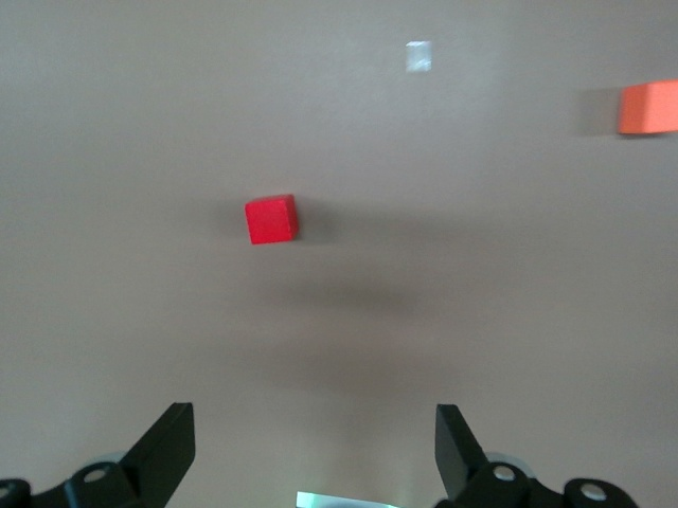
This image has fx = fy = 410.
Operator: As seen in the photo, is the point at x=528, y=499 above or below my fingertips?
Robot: Below
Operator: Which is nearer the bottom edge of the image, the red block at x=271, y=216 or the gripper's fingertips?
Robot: The gripper's fingertips
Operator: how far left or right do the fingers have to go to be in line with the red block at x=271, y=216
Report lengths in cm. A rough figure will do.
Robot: 7 centimetres left
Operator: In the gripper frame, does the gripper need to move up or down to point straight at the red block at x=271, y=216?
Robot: Up
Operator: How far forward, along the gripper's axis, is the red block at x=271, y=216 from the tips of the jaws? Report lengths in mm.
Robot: About 316 millimetres
